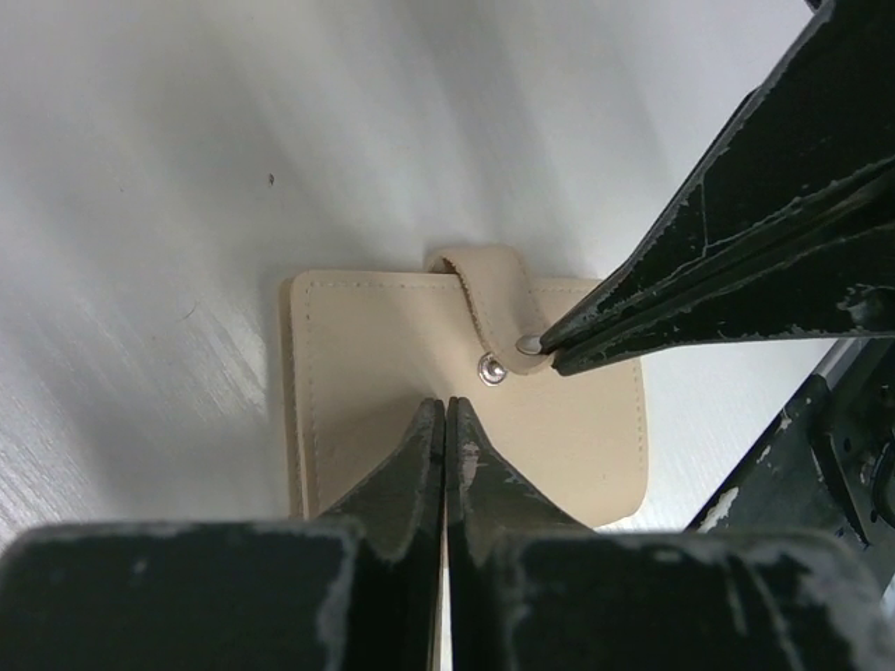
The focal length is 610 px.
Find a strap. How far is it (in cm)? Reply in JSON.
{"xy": [487, 266], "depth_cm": 16.3}
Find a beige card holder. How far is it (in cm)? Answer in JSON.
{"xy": [393, 334], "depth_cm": 14.9}
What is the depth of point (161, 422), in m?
0.13
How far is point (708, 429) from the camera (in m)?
0.23
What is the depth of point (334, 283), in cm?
14.4
